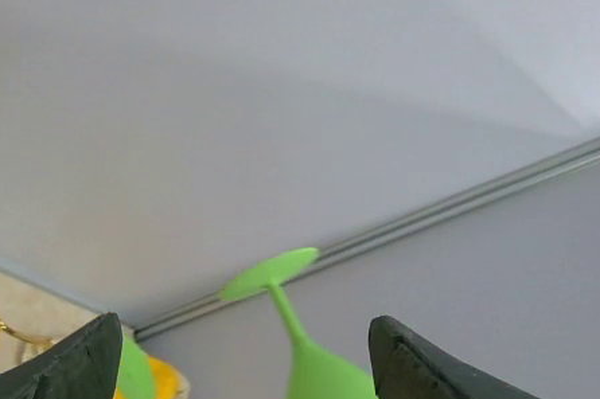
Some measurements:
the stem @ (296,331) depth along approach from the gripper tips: 10 cm
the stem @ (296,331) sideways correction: 3 cm right
